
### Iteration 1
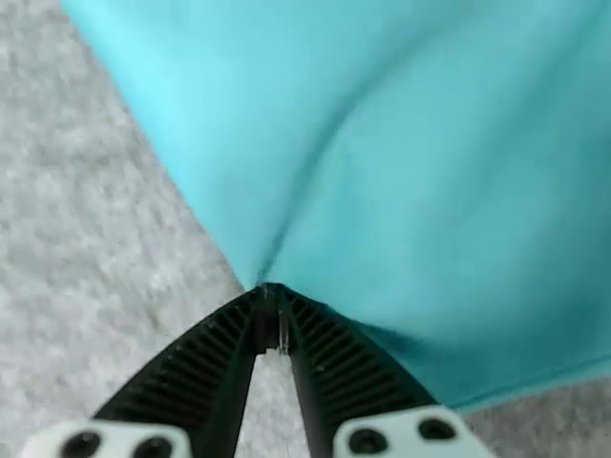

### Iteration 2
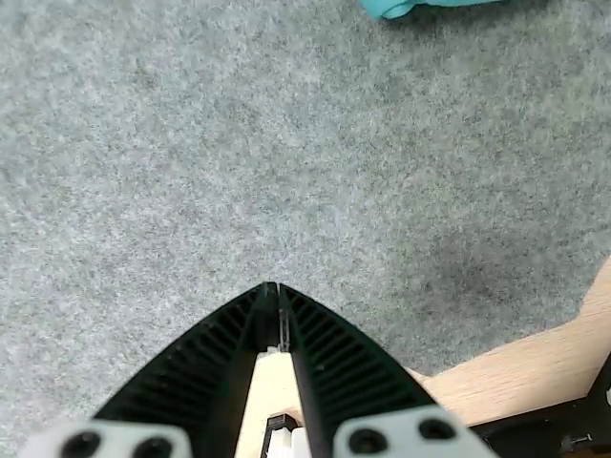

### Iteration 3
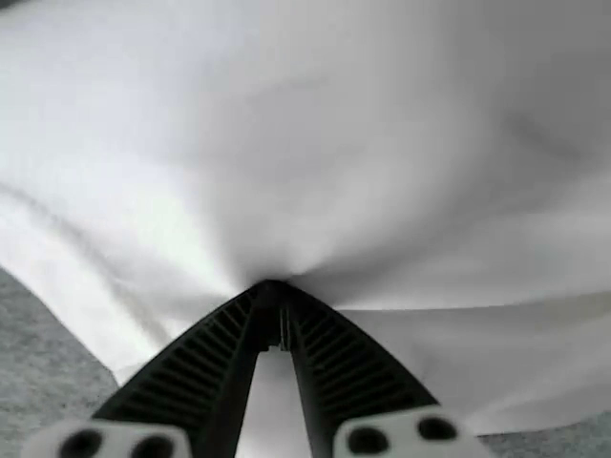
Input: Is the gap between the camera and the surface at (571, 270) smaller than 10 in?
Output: yes
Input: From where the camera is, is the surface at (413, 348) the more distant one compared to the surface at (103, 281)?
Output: yes
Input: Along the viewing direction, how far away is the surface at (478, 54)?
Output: 2.9 in
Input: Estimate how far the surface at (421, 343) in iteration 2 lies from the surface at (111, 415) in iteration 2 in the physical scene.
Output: 8.4 in
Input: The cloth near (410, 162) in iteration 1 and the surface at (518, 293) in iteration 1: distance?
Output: 1.8 in
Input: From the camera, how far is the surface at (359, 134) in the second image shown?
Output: 8.5 in
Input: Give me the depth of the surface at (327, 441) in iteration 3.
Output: 3.1 in
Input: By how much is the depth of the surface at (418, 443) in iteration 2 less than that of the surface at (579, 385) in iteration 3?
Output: 3.7 in
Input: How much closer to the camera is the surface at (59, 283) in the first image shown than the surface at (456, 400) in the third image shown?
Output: 1.1 in
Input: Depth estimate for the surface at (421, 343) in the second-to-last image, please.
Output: 10.2 in
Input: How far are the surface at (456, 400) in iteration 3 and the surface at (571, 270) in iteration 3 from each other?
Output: 2.9 in
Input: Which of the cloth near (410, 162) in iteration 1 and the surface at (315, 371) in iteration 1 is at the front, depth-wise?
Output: the surface at (315, 371) in iteration 1
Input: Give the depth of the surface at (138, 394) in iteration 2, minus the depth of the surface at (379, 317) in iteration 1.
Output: -1.5 in
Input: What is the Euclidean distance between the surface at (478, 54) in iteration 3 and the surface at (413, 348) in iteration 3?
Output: 3.9 in
